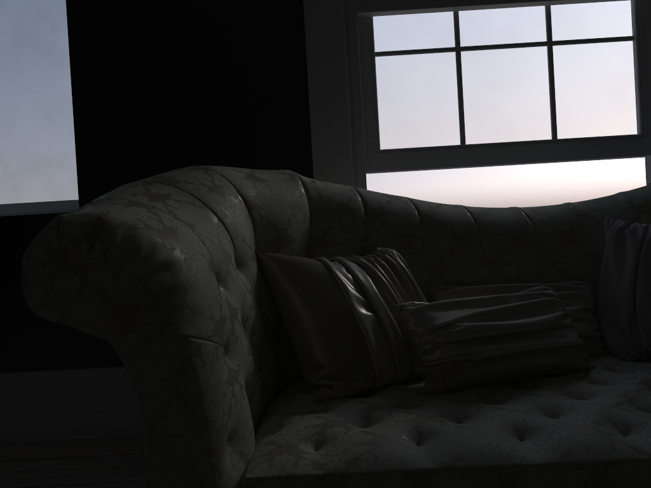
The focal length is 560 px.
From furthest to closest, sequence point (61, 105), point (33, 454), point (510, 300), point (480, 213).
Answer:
point (61, 105) → point (33, 454) → point (480, 213) → point (510, 300)

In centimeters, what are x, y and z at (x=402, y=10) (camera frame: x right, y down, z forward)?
(35, -111, 256)

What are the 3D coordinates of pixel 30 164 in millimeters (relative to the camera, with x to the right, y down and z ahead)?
(-1595, -488, 3044)

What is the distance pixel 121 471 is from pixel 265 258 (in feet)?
3.98

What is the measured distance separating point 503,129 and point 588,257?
90 cm

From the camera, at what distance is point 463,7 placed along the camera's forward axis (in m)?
2.57

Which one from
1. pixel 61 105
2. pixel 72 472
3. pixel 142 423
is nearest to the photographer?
pixel 142 423

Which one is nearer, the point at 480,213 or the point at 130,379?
the point at 130,379

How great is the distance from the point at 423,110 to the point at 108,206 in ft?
6.00

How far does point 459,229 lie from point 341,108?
87 centimetres

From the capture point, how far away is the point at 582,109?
2636 millimetres

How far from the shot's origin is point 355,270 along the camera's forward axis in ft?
5.51

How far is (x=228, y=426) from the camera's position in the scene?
1.11m

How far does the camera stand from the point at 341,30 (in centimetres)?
253

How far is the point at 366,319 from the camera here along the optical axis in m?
1.55

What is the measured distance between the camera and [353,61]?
257cm

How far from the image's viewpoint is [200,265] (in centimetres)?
116

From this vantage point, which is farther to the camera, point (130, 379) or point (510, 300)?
point (510, 300)

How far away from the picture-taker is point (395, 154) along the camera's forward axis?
2.62 metres

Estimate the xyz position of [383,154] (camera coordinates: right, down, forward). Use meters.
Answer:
(0.27, -0.47, 2.62)

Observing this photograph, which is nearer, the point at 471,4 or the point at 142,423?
the point at 142,423

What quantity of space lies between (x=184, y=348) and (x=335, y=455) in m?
0.37

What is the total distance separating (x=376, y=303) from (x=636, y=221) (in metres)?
1.08
